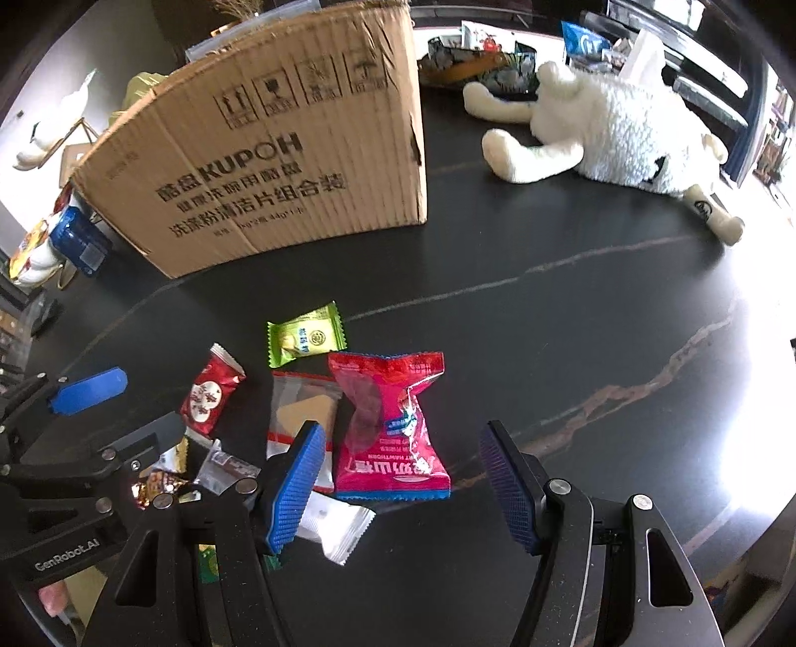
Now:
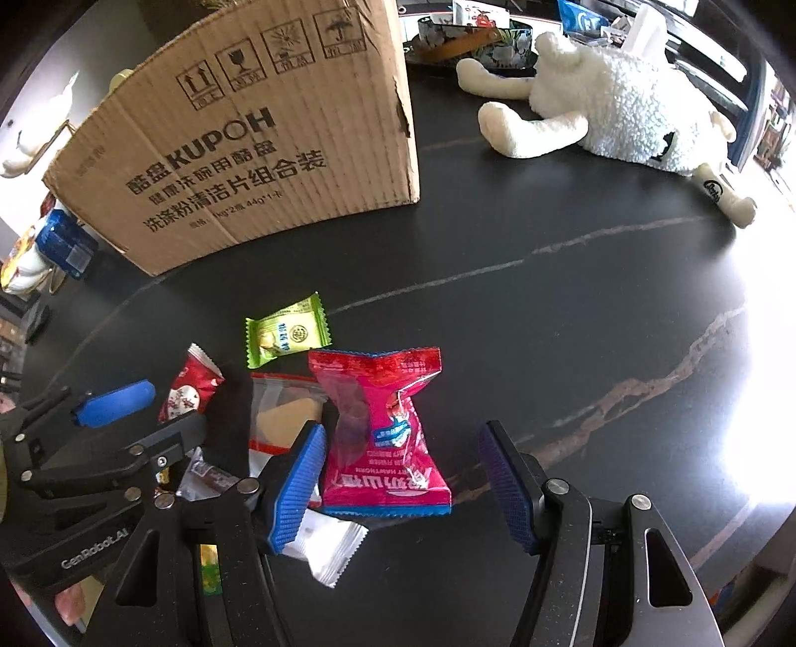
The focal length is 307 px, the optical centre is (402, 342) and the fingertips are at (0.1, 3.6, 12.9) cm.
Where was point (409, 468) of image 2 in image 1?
[415, 455]
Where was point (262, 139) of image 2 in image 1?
[289, 161]
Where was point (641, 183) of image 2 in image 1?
[634, 204]
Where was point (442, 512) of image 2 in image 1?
[442, 496]
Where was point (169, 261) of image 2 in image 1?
[190, 265]
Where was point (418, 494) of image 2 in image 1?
[421, 480]
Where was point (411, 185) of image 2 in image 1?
[420, 208]
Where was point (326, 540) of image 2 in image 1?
[337, 523]
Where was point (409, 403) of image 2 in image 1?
[415, 400]
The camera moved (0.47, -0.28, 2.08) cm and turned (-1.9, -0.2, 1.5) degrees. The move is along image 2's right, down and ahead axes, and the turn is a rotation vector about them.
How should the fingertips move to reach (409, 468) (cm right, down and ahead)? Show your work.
Match in image 1: (415, 455)
Lens distortion: small
With the camera's turn undone = (415, 455) rotated by (1.9, 0.2, -1.5) degrees = (419, 443)
Parallax in y = 443 - 468 = -25 px
Pixels from centre = 443 - 342 = 101 px
Depth = (focal length · move down - pixels from centre · move ahead) / parallax = (307 · (-0.28) - 101 · 2.08) / (-25) = (-85.96 - 210.08) / (-25) = -296.04 / (-25) = 11.8 cm
Right of the camera ≈ 0.3 cm
Down from the camera ≈ 5.1 cm
From the fingertips = (right, down, depth) - fingertips = (0.3, 5.1, 11.8) - (0.1, 3.6, 12.9) = (0.2, 1.5, -1.1) cm
Would closing now pinch that exact spot? maybe
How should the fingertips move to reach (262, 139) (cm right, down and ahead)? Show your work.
Match in image 1: (289, 161)
Lens distortion: too large to triangulate
Depth by eye ≈ 11.4 cm
Right of the camera ≈ -6.9 cm
Down from the camera ≈ -9.9 cm
From the fingertips = (right, down, depth) - fingertips = (-6.9, -9.9, 11.4) - (0.1, 3.6, 12.9) = (-7.0, -13.5, -1.5) cm
Would closing now pinch that exact spot? no
